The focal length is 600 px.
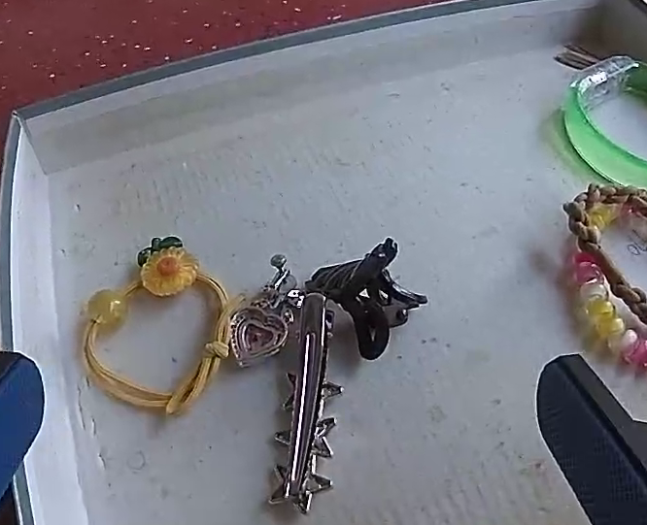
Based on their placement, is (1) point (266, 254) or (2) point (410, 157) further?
(2) point (410, 157)

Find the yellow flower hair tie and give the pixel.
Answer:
[153, 336]

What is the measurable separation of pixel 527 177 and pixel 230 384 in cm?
13.6

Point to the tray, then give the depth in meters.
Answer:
[186, 96], 0.229 meters

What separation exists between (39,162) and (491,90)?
0.198 m

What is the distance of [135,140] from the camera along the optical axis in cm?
23.4

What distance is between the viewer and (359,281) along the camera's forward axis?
171 mm

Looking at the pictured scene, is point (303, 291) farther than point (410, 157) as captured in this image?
No

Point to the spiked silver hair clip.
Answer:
(305, 421)

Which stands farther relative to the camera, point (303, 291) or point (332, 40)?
point (332, 40)

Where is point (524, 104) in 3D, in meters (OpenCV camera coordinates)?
(0.090, -0.068, 0.249)

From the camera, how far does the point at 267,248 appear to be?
207 millimetres

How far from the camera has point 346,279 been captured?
0.577 feet

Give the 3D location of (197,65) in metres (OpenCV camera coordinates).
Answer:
(-0.049, -0.077, 0.223)

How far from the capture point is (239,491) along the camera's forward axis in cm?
16.1

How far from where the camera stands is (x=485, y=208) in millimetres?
215

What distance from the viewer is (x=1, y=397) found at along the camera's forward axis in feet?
0.299

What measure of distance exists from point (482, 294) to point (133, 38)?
226 mm

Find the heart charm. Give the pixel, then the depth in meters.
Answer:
(260, 334), 0.184 meters

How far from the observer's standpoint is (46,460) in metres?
0.146

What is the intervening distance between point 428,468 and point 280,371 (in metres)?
0.053
